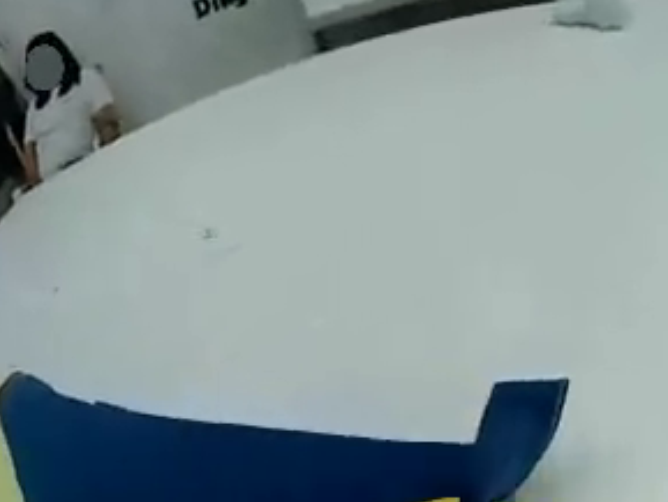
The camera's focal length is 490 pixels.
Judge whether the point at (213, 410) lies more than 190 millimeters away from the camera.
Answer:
yes
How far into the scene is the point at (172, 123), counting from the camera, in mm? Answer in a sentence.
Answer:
The range from the camera to the point at (172, 123) is 853 millimeters.
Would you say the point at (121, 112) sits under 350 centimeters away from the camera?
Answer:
yes
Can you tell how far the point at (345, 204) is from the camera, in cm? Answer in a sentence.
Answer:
Measured from the camera, the point at (345, 204) is 37.2 centimeters away.
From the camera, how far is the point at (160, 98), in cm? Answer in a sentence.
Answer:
The point at (160, 98) lies at roughly 246.3 centimeters from the camera.
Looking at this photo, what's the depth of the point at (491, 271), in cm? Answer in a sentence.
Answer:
The point at (491, 271) lies at roughly 25.8 centimeters from the camera.
